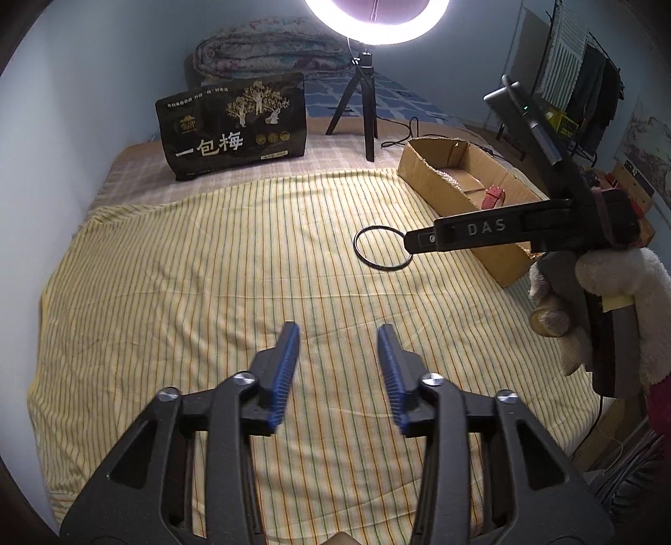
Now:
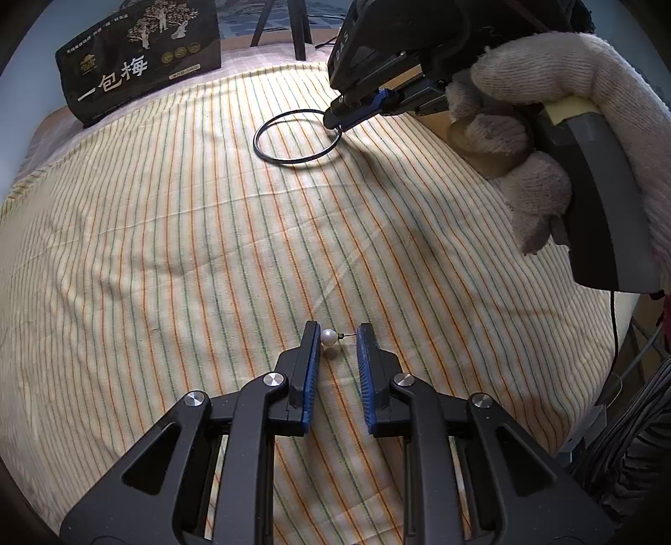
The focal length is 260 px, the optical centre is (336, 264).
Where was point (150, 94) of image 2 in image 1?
[244, 168]
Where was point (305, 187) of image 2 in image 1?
[379, 293]
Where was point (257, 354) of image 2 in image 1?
[343, 396]
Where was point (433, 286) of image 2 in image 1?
[451, 364]
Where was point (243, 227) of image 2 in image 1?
[339, 317]
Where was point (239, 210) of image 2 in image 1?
[336, 304]
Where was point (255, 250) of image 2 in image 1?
[347, 333]
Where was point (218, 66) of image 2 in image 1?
[302, 154]
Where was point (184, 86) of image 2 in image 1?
[276, 173]
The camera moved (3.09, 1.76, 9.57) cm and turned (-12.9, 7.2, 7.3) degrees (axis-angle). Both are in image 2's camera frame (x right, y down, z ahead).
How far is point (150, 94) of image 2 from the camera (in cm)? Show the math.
In image 1: (244, 168)
Lens distortion: too large to triangulate
Estimated depth ≈ 22.2 cm
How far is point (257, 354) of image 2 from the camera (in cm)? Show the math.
In image 1: (343, 396)
Lens distortion: too large to triangulate
Estimated depth ≈ 11.9 cm
